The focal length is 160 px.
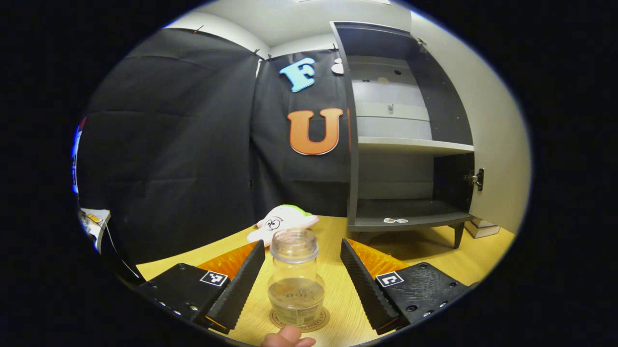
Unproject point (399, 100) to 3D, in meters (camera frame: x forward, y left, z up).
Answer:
(0.466, -0.362, 0.340)

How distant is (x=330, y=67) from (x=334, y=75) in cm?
9.6

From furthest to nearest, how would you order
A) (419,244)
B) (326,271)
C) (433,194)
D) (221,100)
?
(221,100) → (433,194) → (419,244) → (326,271)

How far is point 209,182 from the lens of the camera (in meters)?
0.649

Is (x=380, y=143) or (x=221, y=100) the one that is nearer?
(x=380, y=143)

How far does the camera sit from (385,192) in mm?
495

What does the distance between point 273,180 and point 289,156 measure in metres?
0.172

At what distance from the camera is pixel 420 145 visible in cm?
25.4

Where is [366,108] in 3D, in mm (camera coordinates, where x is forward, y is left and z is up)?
(503, -218, 293)

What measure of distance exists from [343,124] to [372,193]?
422 millimetres

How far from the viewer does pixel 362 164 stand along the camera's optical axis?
0.505 m

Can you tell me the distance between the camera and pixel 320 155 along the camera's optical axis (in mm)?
741

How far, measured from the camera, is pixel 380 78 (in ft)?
1.578

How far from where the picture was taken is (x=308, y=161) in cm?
75.7

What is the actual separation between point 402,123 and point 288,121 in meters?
0.578

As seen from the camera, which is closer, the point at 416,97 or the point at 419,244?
the point at 419,244

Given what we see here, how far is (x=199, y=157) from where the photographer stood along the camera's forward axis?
0.602 meters

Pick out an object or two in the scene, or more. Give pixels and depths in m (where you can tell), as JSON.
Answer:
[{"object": "bottle", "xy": [296, 281]}, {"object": "wooden desk", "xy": [337, 299]}, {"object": "round coaster", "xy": [320, 321]}, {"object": "white plush toy", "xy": [282, 222], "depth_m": 0.412}, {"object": "cabinet", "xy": [410, 144], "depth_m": 0.259}]
